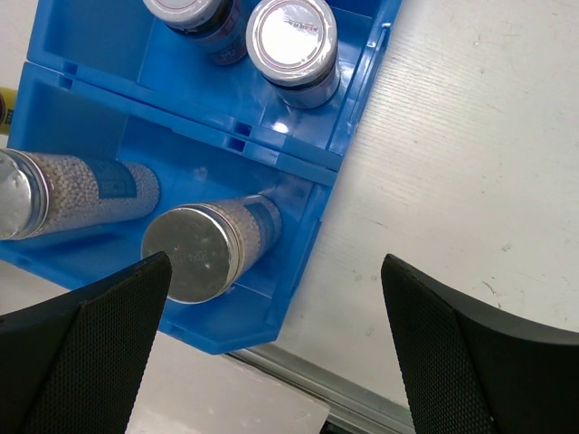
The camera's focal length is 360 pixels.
Measured sideways from the fingers, the position of the white jar at (213, 23) is 5 centimeters left.
Distance from the claw tips to the cap at (292, 33) is estimated at 16 centimeters.
Projected onto the approach axis, the distance from the fingertips to the white jar at (213, 23) comes to 20 centimeters.
